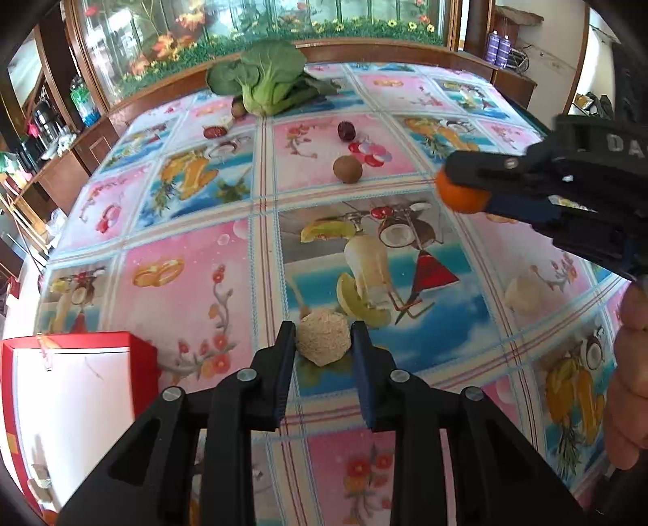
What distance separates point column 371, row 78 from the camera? It's 31.6 cm away.
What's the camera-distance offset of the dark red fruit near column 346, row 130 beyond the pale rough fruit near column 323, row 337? By about 9.8 cm.
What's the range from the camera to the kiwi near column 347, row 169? The depth is 17.6 cm.
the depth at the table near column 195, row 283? 15.1 cm.
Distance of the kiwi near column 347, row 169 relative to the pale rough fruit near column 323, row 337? 12.4 cm
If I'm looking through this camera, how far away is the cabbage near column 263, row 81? 22.7 cm from the camera.
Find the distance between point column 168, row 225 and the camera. That's 18.1 cm.
